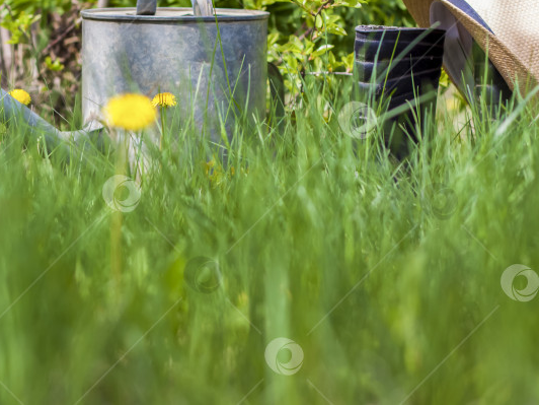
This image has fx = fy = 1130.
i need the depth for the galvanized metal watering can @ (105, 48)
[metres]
1.36 meters
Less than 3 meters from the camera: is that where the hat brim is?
Yep
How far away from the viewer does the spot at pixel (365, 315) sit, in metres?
0.88 meters
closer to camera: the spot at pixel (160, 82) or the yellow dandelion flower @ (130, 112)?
The yellow dandelion flower @ (130, 112)
